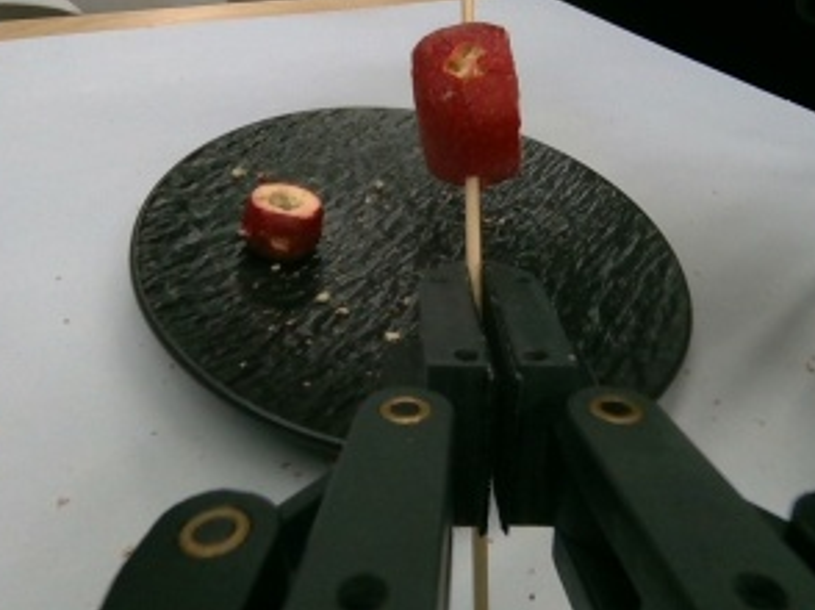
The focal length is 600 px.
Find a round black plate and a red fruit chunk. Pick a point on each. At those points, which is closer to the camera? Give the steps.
Round black plate: at (281, 328), depth ~ 19.8 cm
Red fruit chunk: at (284, 206), depth ~ 22.7 cm
Comparison: 19.8 < 22.7
Closer: round black plate
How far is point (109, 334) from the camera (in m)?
0.202
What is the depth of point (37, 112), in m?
0.306
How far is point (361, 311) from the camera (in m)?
0.213
